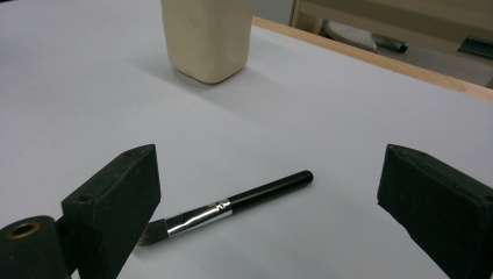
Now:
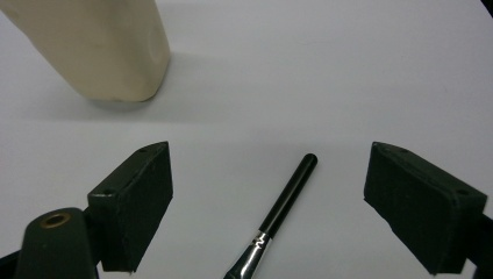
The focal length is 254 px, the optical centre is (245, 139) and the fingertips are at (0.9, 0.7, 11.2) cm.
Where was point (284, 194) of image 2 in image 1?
[266, 186]
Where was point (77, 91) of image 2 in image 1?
[168, 55]
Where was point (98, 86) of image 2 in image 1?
[182, 57]
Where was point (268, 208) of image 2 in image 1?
[247, 191]
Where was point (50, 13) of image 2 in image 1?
out of view
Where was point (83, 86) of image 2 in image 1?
[173, 54]
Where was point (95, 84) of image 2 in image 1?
[182, 54]
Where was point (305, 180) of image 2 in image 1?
[292, 187]
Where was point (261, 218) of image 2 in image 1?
[237, 195]
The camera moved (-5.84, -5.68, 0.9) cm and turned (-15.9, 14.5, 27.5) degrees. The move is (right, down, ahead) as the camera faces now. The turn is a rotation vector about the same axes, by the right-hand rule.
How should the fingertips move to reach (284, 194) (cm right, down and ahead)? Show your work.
In image 1: (266, 186)
Lens distortion: small
With the camera's turn undone = (266, 186) rotated by (15.9, -14.5, -27.5) degrees = (206, 118)
Parallax in x = 206 - 284 = -78 px
Pixels from centre = 206 - 245 = -39 px
Depth = (focal length · move right - pixels from centre · move ahead) / parallax = (254 · (-5.84) - (-39) · 0.9) / (-78) = (-1483.36 - (-35.1)) / (-78) = -1448.26 / (-78) = 18.6 cm
Right of the camera = (x - centre x) · depth / focal length = (284 - 245) · 18.6 / 254 = 2.9 cm
Down from the camera = (y - centre y) · depth / focal length = (194 - 139) · 18.6 / 254 = 4.0 cm
From the fingertips = (right, down, depth) - fingertips = (2.9, 4.0, 18.6) - (0.9, 0.7, 11.2) = (2.0, 3.3, 7.4) cm
If I closed now, would that point be between the fingertips? no
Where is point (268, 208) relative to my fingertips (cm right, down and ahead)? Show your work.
In image 1: (247, 191)
Lens distortion: small
With the camera's turn undone = (247, 191) rotated by (15.9, -14.5, -27.5) degrees = (192, 131)
Parallax in y = 131 - 208 = -77 px
Pixels from centre = 131 - 139 = -8 px
Depth = (focal length · move down - pixels from centre · move ahead) / parallax = (254 · (-5.68) - (-8) · 0.9) / (-77) = (-1442.72 - (-7.2)) / (-77) = -1435.52 / (-77) = 18.6 cm
Right of the camera = (x - centre x) · depth / focal length = (268 - 245) · 18.6 / 254 = 1.7 cm
Down from the camera = (y - centre y) · depth / focal length = (208 - 139) · 18.6 / 254 = 5.1 cm
From the fingertips = (right, down, depth) - fingertips = (1.7, 5.1, 18.6) - (0.9, 0.7, 11.2) = (0.8, 4.4, 7.4) cm
If I closed now, would that point be between the fingertips? no
